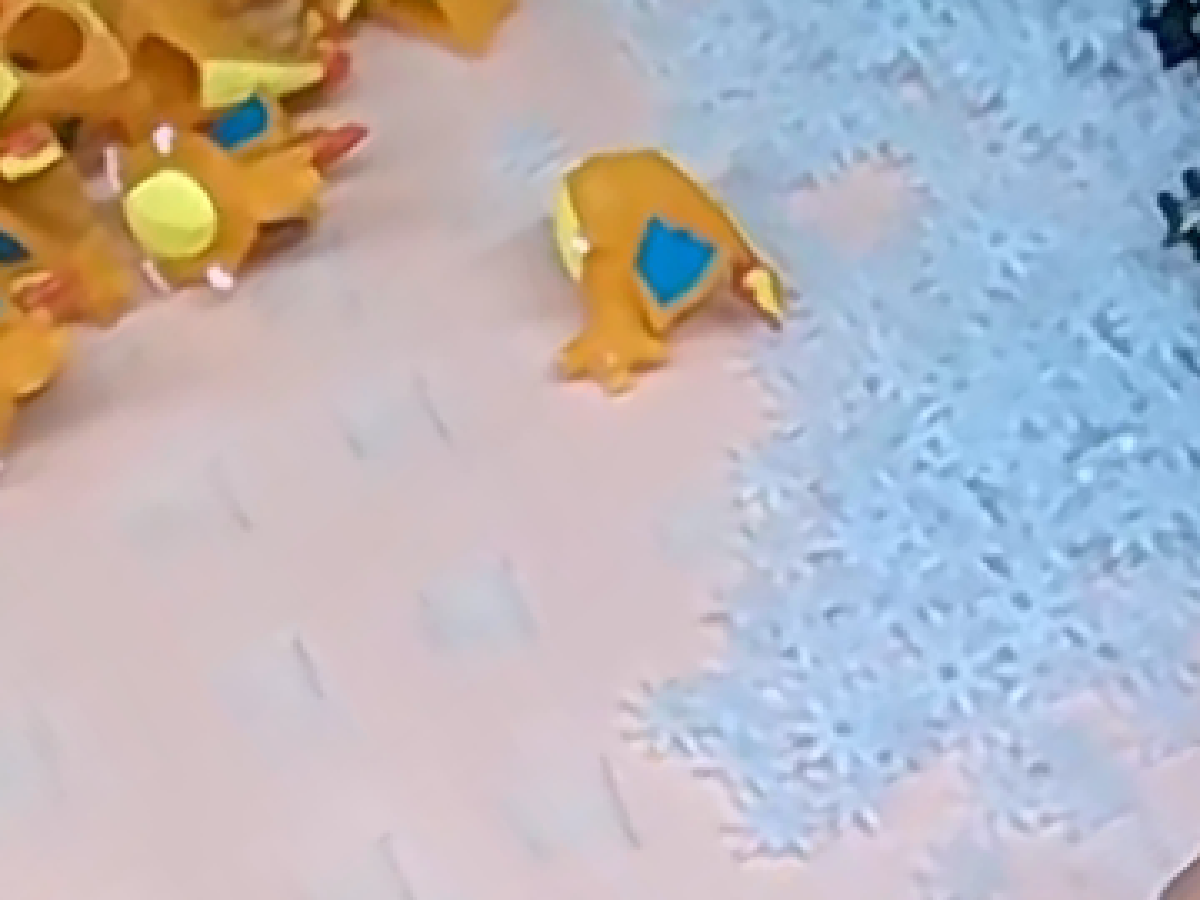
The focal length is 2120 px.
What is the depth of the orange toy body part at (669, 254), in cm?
41.6
